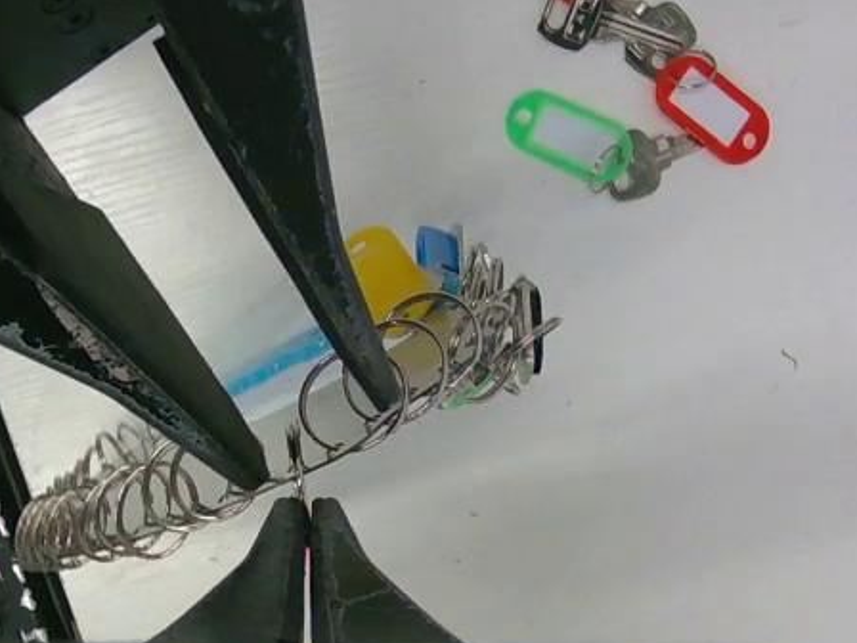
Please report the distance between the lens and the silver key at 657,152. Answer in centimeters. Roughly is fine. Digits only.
28

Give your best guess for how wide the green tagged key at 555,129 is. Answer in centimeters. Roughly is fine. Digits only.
2

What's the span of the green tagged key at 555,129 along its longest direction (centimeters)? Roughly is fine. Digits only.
5

